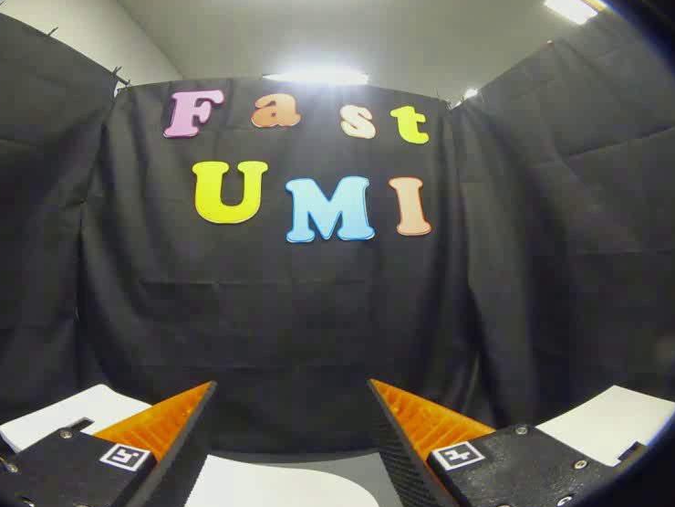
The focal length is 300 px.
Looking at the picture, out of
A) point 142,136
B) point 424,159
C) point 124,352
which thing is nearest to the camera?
point 124,352

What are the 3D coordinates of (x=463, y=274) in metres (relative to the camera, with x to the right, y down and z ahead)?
(0.562, 0.102, 1.240)

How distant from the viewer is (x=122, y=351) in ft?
2.894

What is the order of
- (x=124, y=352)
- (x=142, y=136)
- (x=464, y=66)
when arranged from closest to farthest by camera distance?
1. (x=124, y=352)
2. (x=142, y=136)
3. (x=464, y=66)

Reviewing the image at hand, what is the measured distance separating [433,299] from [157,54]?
3843mm

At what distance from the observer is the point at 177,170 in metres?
1.135

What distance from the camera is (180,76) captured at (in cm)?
281.4

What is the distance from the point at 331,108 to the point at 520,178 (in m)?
1.002

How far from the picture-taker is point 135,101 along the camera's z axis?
1111 millimetres

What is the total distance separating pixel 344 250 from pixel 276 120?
816 mm

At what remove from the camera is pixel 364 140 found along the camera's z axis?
1.385 m

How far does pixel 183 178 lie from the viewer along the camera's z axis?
1140 mm

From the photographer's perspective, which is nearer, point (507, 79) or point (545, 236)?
point (545, 236)

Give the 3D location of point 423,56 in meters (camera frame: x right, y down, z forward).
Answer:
(1.013, -2.415, 2.447)

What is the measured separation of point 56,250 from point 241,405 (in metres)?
1.008

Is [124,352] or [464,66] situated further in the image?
[464,66]

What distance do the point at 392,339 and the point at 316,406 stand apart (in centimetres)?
44.6

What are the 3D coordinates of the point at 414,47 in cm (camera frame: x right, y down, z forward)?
(89.9, -245.5, 234.4)

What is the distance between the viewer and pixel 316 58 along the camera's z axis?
2710 mm

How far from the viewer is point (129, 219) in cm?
99.5

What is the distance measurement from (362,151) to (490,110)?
75.3 centimetres

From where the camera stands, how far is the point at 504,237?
1096 mm

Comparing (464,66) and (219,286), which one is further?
(464,66)
